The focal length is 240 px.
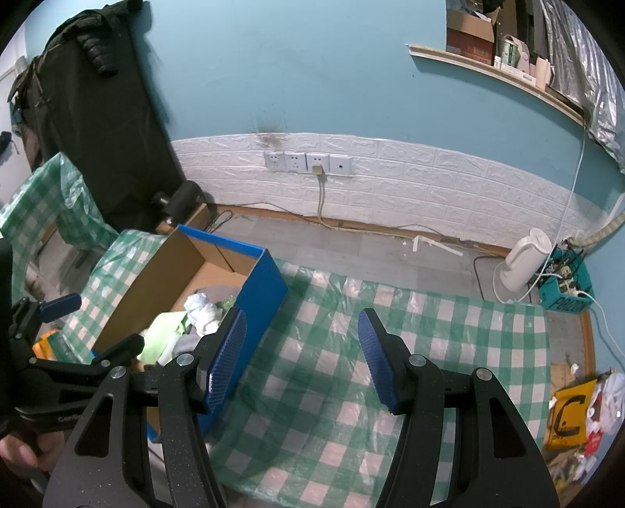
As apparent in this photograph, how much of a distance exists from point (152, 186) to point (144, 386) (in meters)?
1.102

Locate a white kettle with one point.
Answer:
(524,262)

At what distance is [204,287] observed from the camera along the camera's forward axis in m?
0.426

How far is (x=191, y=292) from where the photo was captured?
449 millimetres

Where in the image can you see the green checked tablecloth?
[430, 352]

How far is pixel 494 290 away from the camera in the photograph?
719 millimetres

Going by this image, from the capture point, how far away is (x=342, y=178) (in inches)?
33.27

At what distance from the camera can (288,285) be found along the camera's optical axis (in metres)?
0.419

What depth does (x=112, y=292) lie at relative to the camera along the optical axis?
480 millimetres

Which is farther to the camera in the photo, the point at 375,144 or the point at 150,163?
the point at 150,163

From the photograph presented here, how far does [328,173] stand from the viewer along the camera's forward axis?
847 millimetres

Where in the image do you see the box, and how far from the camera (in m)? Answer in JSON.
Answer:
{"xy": [262, 289], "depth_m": 0.328}

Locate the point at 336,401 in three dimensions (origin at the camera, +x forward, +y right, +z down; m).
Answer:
(0.304, 0.050, 0.219)

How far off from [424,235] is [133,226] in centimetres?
125.2

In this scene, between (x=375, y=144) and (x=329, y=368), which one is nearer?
(x=329, y=368)

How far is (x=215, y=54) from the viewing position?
566 millimetres

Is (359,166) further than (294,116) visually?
Yes

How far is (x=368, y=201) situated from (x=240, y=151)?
541 mm

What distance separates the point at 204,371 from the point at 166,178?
115.4cm

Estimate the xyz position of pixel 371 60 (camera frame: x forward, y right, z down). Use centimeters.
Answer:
(48.5, 19.0, -52.9)
